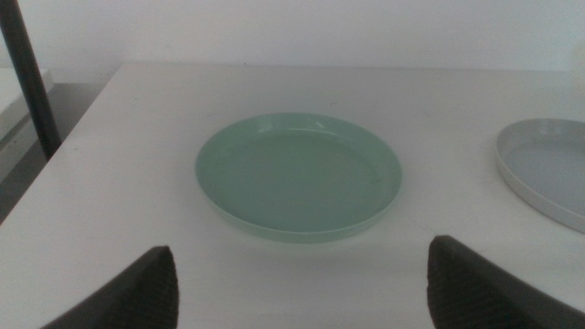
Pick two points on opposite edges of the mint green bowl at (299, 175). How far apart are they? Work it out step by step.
Physical span ≈ 17.7 cm
Edge pixels: (211, 138), (384, 207)
Span in pixels = √((384 − 211)² + (207 − 138)²) = 186 px
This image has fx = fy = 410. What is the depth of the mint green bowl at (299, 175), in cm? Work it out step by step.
Depth = focal length × physical span / span in pixels = 410 × 17.7 / 186 = 39.0 cm
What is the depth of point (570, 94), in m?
0.561
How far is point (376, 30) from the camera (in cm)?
58.3
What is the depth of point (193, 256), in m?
0.298
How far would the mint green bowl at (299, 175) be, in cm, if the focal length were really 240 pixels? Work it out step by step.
Depth = focal length × physical span / span in pixels = 240 × 17.7 / 186 = 22.8 cm
